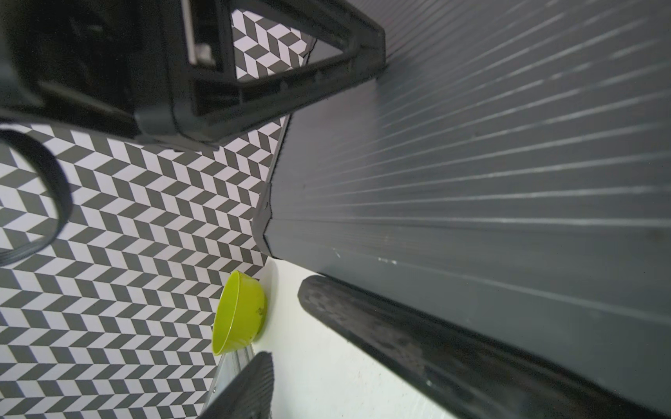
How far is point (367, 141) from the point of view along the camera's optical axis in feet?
0.38

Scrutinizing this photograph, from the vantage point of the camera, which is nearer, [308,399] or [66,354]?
[308,399]

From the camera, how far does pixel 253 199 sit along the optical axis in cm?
50.0

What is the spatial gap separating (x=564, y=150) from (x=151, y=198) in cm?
50.5

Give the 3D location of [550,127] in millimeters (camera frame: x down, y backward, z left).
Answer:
(-16, -55, -45)

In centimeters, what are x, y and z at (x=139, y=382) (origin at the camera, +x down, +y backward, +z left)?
(28.8, -47.3, 35.0)

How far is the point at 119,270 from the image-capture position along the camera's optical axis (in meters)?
0.42

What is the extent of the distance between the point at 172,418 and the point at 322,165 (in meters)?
0.63

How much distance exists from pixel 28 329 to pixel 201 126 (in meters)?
0.54

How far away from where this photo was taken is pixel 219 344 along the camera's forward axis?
1.333 feet

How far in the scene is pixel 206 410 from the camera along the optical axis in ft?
0.25

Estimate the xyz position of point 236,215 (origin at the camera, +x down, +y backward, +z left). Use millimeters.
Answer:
(11, -491, 183)

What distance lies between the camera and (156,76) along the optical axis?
0.08 metres

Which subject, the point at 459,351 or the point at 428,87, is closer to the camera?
the point at 459,351

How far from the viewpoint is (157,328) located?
468 mm

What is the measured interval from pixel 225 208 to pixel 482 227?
0.48 meters

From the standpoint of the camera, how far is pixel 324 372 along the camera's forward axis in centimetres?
25.1

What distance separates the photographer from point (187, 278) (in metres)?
0.47

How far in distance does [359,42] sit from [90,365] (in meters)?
0.60

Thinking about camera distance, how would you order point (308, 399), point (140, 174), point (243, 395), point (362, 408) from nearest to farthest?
point (243, 395) → point (362, 408) → point (308, 399) → point (140, 174)

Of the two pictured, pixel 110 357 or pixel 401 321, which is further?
pixel 110 357

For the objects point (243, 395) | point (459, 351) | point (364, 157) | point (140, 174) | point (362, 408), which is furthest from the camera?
point (140, 174)

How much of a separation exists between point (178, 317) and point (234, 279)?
152mm
